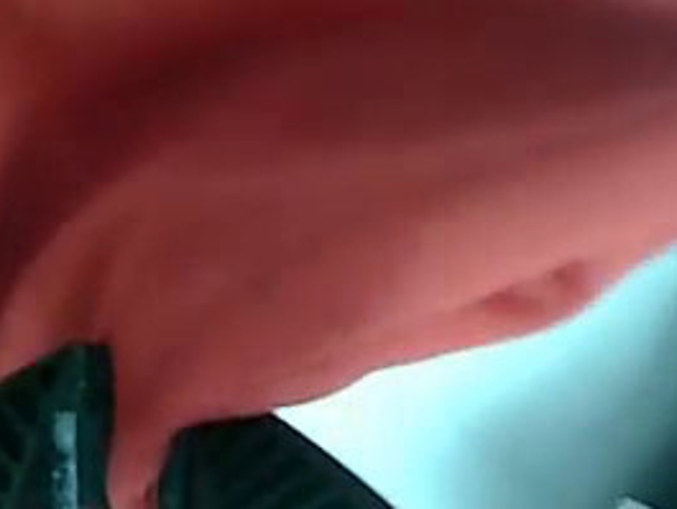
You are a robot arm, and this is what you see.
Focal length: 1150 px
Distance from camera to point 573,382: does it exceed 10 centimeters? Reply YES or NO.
YES
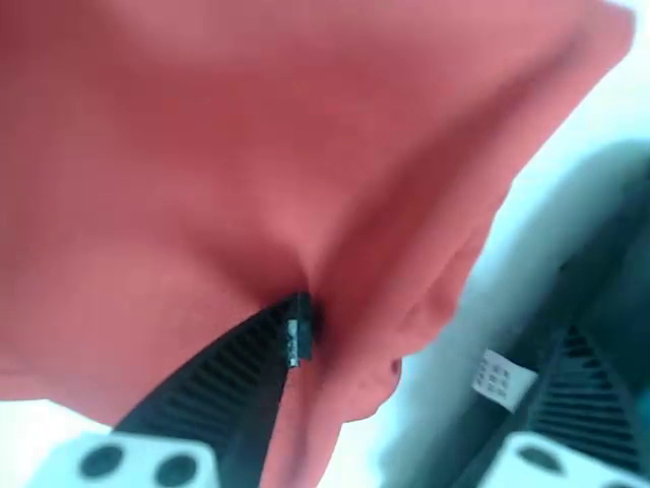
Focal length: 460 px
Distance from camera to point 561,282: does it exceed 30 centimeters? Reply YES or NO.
NO
